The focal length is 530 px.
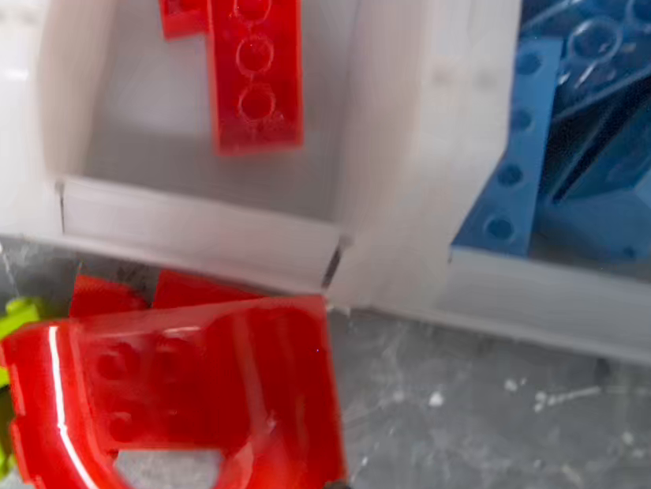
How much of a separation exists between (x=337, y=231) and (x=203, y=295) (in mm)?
48

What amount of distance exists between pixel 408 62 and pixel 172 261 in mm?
90

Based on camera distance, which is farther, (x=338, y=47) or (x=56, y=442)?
(x=338, y=47)

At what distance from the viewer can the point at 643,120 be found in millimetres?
208

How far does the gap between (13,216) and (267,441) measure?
10.3cm

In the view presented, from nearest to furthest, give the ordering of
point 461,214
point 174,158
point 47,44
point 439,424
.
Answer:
1. point 47,44
2. point 461,214
3. point 174,158
4. point 439,424

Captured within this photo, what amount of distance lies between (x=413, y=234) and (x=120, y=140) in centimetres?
11.3

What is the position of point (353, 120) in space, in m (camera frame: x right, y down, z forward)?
(0.009, -0.044, 0.210)

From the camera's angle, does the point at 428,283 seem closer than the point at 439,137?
No

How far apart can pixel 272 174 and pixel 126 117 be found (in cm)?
6.3

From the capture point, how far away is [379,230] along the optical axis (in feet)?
0.544

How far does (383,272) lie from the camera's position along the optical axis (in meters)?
0.177

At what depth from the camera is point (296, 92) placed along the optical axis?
0.190 meters

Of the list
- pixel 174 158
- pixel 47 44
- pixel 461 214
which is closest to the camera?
pixel 47 44

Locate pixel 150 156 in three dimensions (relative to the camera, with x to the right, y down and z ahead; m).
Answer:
(-0.068, -0.033, 0.201)

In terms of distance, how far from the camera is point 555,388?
23.5 cm

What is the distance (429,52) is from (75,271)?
0.143 metres

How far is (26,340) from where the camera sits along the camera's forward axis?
5.25 inches

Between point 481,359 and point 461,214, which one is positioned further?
point 481,359

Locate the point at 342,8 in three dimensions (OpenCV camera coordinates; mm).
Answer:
(6, -90, 225)

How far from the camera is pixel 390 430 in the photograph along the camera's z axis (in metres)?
0.221

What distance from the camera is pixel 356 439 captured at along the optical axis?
0.715 feet

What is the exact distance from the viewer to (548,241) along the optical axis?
22.3 centimetres
